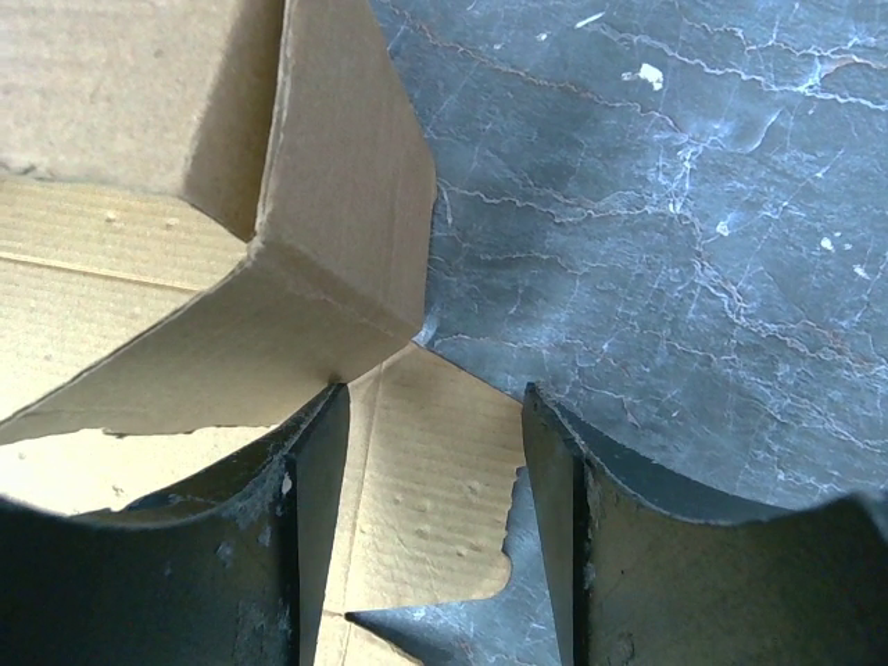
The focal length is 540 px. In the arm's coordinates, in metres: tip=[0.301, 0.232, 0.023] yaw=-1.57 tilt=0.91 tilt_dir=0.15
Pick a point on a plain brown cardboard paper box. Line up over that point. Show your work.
Plain brown cardboard paper box: pixel (254, 114)
Where the gripper would land: (440, 396)
Offset right in the image ≈ -0.007 m
Offset up in the image ≈ 0.046 m
Image right, in the arm's axes = (cos(yaw), sin(yaw)) = (cos(-1.57), sin(-1.57)) = (0.001, -1.000)
Image up, in the arm's axes = (-sin(yaw), cos(yaw)) = (1.000, 0.001)
Move = offset right · image right + offset up · image up = -0.007 · (0.001, -1.000) + 0.046 · (1.000, 0.001) = (0.046, 0.007) m
New position = tip + move = (0.301, 0.232) + (0.046, 0.007) = (0.347, 0.239) m
Distance to move = √(0.046² + 0.007²) = 0.047 m
Lined up before the move (within 0.02 m)? 0.047 ≥ 0.02, so no
